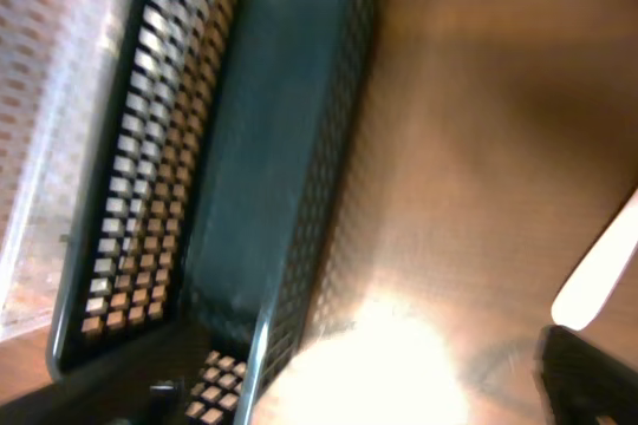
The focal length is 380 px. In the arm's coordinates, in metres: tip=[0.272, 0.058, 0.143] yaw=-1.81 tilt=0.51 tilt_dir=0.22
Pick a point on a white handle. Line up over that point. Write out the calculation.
White handle: pixel (592, 281)
Going straight down, the gripper lands at: (430, 271)
Error right in the picture: about 0.095 m
Error up in the picture: about -0.002 m
Picture right, in the arm's axes = (cos(yaw), sin(yaw)) = (cos(-1.81), sin(-1.81)) = (-0.237, -0.972)
Picture up, in the arm's axes = (-sin(yaw), cos(yaw)) = (0.972, -0.237)
Move = error right * picture right + error up * picture up = 0.095 * (-0.237, -0.972) + (-0.002) * (0.972, -0.237) = (-0.024, -0.092) m
Target = tip + move = (0.272, 0.058) + (-0.024, -0.092) = (0.248, -0.034) m
Length of the move = sqrt((-0.024)^2 + (-0.092)^2) = 0.095 m
Lined up already (within 0.02 m)? 0.095 >= 0.02, so no
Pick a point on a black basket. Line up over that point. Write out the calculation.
Black basket: pixel (199, 234)
Going straight down, the gripper lands at: (430, 271)
Error right in the picture: about -0.171 m
Error up in the picture: about 0.022 m
Picture right, in the arm's axes = (cos(yaw), sin(yaw)) = (cos(-1.81), sin(-1.81)) = (-0.237, -0.972)
Picture up, in the arm's axes = (-sin(yaw), cos(yaw)) = (0.972, -0.237)
Move = error right * picture right + error up * picture up = -0.171 * (-0.237, -0.972) + 0.022 * (0.972, -0.237) = (0.062, 0.161) m
Target = tip + move = (0.272, 0.058) + (0.062, 0.161) = (0.334, 0.219) m
Length of the move = sqrt(0.062^2 + 0.161^2) = 0.173 m
Lined up already (within 0.02 m)? 0.173 >= 0.02, so no
